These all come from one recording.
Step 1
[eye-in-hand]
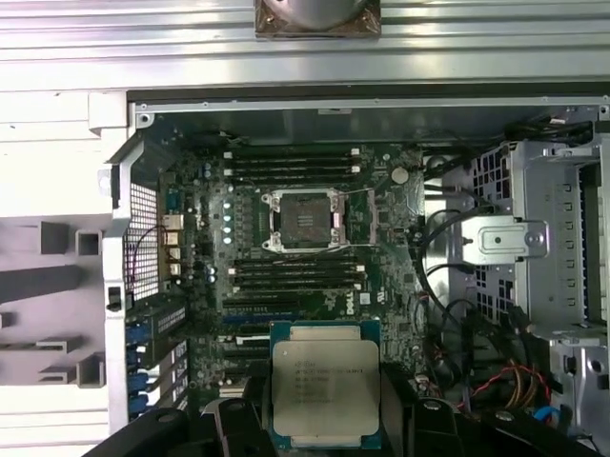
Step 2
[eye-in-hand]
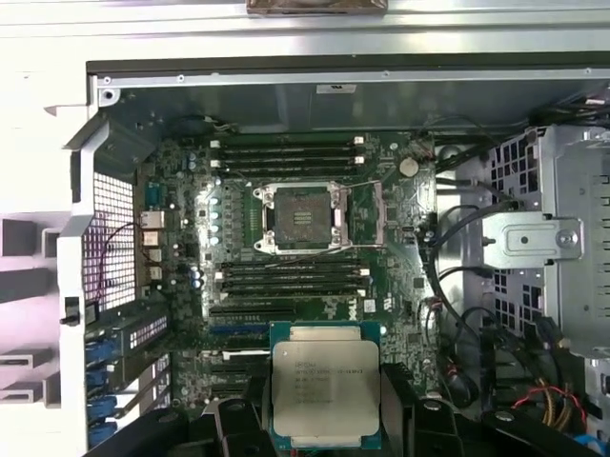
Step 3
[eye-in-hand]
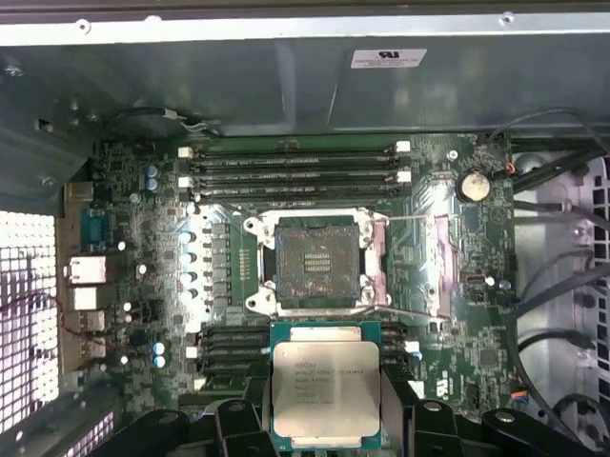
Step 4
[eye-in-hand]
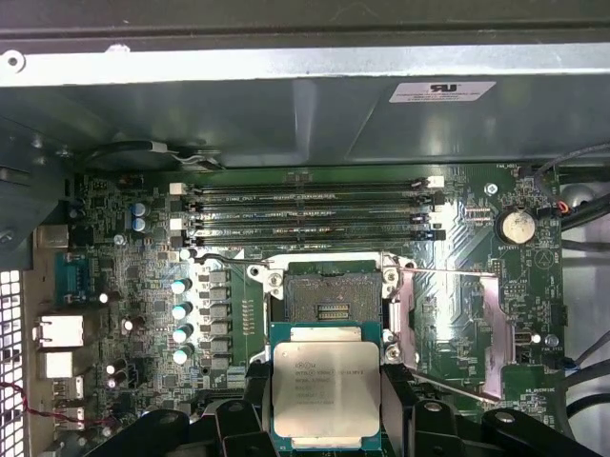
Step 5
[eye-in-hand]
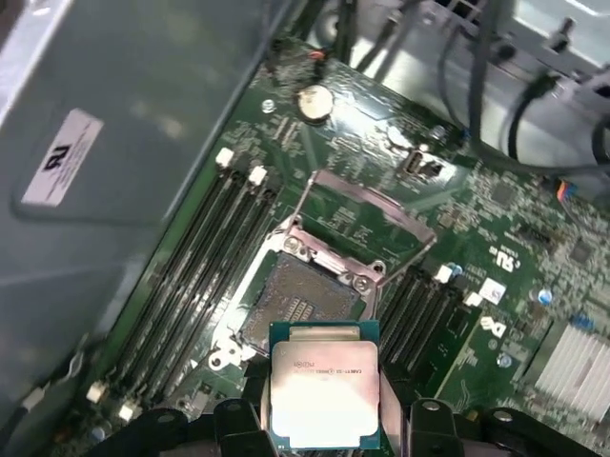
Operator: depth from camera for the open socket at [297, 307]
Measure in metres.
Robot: approx. 0.221 m
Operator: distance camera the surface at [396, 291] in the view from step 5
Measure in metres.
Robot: approx. 0.223 m
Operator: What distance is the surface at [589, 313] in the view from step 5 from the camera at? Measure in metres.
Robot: approx. 0.226 m
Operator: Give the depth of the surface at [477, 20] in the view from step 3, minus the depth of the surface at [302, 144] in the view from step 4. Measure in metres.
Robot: -0.067 m
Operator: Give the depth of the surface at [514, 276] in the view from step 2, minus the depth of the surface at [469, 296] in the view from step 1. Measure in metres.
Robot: -0.097 m
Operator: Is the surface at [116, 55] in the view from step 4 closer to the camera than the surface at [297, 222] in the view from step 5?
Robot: yes
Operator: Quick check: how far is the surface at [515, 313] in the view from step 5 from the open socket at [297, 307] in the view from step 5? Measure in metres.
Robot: approx. 0.132 m
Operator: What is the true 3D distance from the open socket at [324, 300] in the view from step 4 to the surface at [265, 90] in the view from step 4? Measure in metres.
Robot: approx. 0.143 m
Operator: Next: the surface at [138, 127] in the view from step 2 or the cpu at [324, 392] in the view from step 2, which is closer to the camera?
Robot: the cpu at [324, 392] in the view from step 2
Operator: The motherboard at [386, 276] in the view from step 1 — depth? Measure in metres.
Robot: approx. 0.452 m
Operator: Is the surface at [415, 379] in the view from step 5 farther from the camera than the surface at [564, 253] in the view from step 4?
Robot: no
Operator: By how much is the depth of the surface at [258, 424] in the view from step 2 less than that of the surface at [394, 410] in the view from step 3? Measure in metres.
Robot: 0.026 m
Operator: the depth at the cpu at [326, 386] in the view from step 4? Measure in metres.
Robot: approx. 0.145 m
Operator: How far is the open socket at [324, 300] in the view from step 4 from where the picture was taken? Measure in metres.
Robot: approx. 0.230 m
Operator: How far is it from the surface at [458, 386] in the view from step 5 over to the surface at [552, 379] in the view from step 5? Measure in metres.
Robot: approx. 0.053 m
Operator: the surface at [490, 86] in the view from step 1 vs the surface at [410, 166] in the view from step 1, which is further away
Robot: the surface at [410, 166] in the view from step 1
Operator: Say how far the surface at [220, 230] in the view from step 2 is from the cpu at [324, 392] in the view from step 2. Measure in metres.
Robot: approx. 0.279 m
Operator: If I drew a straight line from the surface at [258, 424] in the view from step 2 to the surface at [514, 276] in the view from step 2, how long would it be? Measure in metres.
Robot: approx. 0.346 m
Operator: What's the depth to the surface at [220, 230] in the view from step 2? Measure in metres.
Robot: approx. 0.399 m
